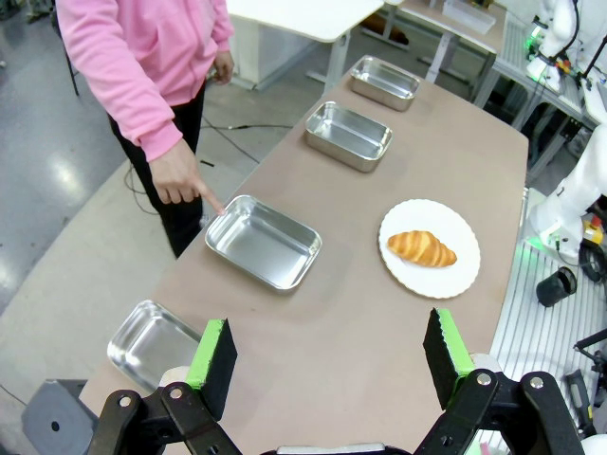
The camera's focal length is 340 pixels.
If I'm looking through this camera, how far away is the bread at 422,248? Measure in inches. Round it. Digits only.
24
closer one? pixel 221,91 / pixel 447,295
pixel 447,295
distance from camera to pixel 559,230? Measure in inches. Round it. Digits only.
33
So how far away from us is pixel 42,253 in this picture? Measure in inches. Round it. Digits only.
59
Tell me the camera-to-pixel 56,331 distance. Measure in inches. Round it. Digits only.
52
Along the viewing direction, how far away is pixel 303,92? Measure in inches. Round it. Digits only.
87
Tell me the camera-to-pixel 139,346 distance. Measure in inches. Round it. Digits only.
20
